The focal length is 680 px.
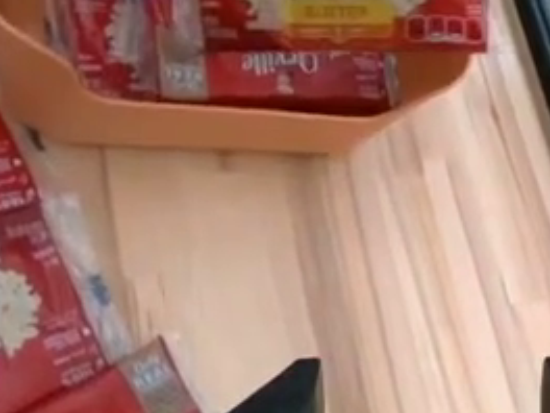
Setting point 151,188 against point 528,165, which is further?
point 528,165

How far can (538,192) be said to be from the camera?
0.55 metres

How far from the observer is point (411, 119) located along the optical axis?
529 mm

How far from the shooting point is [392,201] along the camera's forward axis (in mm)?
494

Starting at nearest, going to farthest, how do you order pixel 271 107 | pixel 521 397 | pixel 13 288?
1. pixel 13 288
2. pixel 271 107
3. pixel 521 397

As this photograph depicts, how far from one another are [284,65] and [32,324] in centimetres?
20.3

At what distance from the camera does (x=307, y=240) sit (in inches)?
18.05

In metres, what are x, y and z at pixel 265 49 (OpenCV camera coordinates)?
(-0.003, -0.090, 0.403)

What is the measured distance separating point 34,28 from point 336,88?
187 mm

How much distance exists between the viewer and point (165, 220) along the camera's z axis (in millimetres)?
431

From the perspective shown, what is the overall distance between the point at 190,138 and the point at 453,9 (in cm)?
16.7

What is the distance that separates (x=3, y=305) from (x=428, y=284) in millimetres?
272

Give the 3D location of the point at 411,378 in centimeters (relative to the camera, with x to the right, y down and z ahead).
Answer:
(9.3, 11.7, 44.5)

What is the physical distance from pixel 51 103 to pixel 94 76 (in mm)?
48

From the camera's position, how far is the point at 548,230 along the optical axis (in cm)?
53.8

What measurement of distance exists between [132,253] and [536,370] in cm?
30.3

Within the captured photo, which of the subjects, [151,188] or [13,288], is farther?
[151,188]

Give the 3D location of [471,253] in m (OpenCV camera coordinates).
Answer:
(0.151, 0.036, 0.501)

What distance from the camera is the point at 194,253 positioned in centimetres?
42.8

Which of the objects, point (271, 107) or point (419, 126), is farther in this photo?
point (419, 126)

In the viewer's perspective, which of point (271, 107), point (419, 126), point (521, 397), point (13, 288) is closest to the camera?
point (13, 288)

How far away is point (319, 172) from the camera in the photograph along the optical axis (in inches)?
19.00

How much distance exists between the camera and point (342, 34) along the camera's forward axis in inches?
14.92
